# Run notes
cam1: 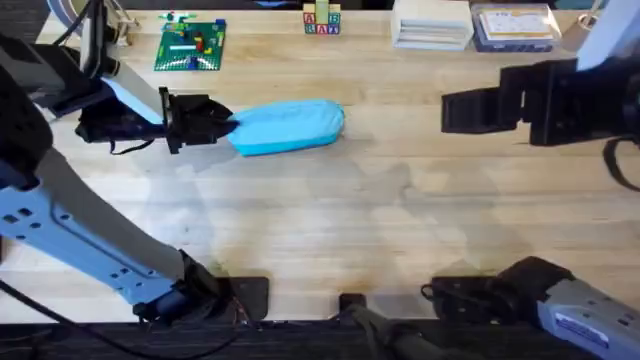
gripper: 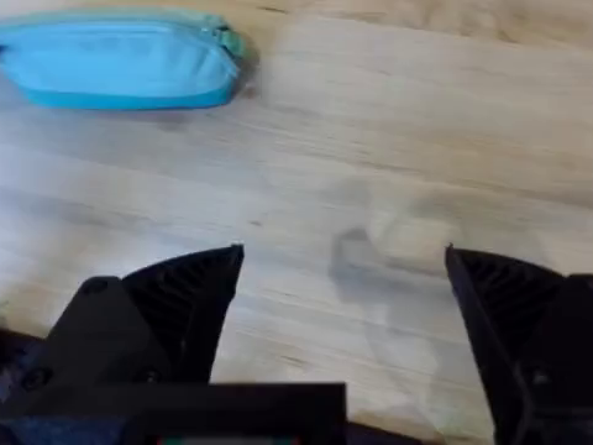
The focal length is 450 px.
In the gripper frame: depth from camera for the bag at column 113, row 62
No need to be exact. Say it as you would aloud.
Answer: Forty-one centimetres.
